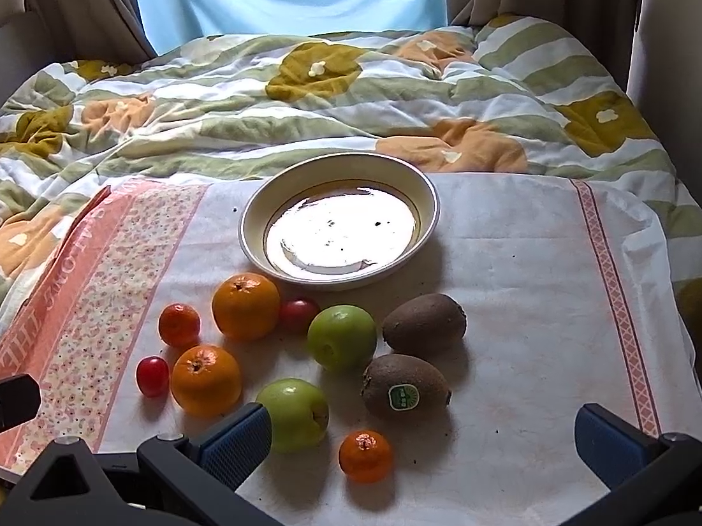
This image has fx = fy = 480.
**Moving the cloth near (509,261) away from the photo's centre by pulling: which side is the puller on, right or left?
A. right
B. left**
A

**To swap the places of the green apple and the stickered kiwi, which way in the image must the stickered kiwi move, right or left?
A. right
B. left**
B

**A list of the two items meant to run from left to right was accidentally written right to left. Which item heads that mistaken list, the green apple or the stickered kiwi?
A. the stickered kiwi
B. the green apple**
A

